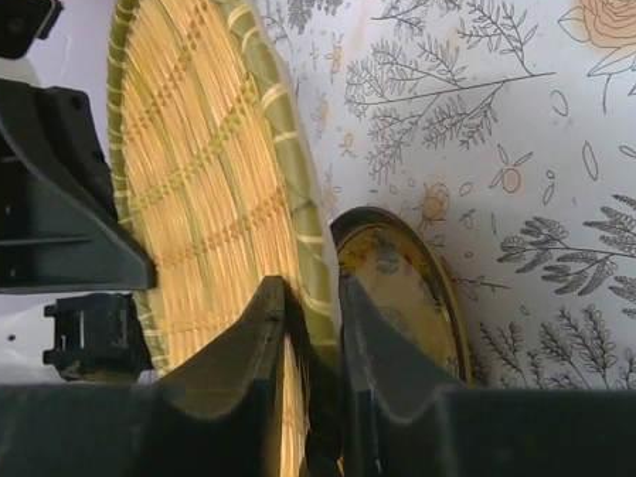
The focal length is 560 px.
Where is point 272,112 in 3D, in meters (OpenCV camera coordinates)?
(-0.009, -0.026, 0.112)

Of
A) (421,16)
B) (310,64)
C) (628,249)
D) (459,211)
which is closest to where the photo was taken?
(628,249)

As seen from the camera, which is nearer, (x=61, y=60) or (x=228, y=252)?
(x=228, y=252)

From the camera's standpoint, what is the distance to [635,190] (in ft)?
0.54

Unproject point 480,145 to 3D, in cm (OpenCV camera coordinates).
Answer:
(6.6, -3.8, 22.3)

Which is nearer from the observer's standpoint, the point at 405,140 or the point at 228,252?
the point at 228,252

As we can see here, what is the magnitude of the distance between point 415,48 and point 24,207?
0.656 feet

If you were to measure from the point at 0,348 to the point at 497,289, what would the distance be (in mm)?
481

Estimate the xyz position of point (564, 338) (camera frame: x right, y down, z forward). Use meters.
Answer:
(0.083, 0.034, 0.188)

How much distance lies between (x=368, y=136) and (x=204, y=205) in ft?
0.45

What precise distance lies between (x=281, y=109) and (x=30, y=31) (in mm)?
237

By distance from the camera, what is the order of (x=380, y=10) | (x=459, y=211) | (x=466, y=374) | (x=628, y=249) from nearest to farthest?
(x=628, y=249) → (x=466, y=374) → (x=459, y=211) → (x=380, y=10)

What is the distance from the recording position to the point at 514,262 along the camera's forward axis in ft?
0.68

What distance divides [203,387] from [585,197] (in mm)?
149

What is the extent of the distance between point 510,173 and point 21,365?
0.49 meters

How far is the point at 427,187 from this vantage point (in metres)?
0.26

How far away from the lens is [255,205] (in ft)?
0.53

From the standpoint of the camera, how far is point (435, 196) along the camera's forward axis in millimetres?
250

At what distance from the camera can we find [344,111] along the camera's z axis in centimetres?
32.9

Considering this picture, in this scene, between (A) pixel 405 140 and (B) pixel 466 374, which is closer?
(B) pixel 466 374

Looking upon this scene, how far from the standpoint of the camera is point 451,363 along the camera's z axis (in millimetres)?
233

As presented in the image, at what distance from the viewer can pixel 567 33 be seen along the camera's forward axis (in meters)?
0.19

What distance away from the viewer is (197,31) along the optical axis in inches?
6.45
